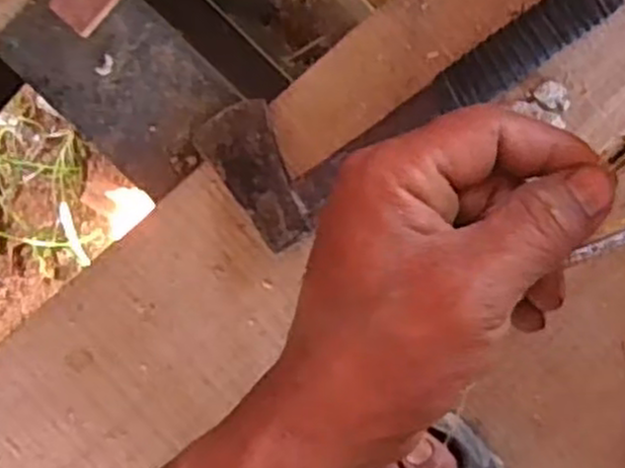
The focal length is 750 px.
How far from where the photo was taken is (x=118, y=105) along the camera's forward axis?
546 millimetres

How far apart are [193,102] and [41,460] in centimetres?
28.8

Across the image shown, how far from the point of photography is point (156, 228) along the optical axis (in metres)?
0.546

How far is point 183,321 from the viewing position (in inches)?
21.93

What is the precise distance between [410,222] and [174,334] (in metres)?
0.358

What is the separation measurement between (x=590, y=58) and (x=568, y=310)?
0.172 metres

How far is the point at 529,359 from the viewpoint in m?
0.521

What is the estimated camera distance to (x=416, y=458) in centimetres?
51.5

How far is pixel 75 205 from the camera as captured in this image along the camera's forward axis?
1.522 m

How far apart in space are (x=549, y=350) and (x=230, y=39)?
415 mm

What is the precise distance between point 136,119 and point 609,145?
0.328 metres

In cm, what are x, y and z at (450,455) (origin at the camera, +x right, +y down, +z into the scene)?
(9.4, 14.6, 50.9)

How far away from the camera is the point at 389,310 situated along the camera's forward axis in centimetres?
22.1

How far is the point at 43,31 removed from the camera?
0.542m

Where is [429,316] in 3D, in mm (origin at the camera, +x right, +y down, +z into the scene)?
(34, 23, 217)

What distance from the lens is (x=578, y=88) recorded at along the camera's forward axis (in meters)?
0.471

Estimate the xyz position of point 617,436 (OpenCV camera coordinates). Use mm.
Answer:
(214, 141, 521)

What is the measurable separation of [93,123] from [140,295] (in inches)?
4.99
